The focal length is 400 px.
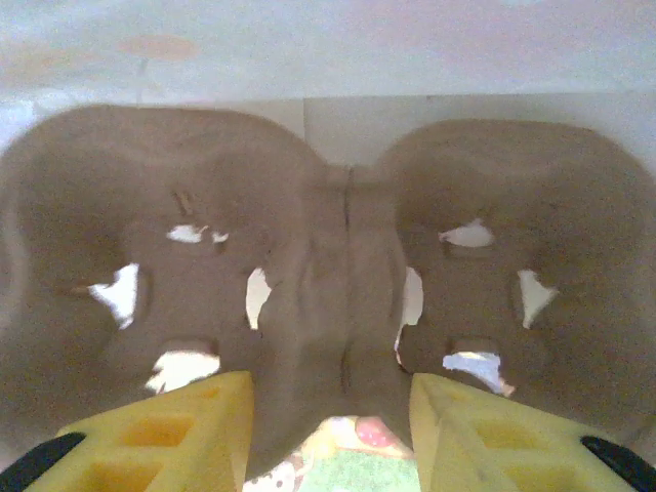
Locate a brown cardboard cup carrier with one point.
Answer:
[338,256]

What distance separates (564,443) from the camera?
6.2cm

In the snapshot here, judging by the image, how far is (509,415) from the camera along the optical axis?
7.1cm

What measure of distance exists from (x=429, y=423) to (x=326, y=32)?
0.141 meters

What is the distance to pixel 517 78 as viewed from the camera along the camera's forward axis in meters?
0.149

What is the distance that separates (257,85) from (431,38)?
7.0cm

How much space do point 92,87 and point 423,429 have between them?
0.188 meters

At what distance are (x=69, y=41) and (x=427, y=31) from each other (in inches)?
5.90

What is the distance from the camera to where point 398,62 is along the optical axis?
0.154 metres

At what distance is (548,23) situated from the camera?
0.465ft

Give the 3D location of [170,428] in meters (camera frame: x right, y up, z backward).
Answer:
(-0.028, -0.033, -0.072)

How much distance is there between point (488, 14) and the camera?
0.144 metres

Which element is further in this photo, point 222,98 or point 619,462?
point 222,98

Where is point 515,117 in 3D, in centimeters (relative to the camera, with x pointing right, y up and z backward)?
(7.2, 4.9, -15.3)

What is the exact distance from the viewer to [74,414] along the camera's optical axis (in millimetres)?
104

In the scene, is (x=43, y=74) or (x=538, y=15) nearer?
(x=538, y=15)

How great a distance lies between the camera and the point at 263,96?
6.53 inches
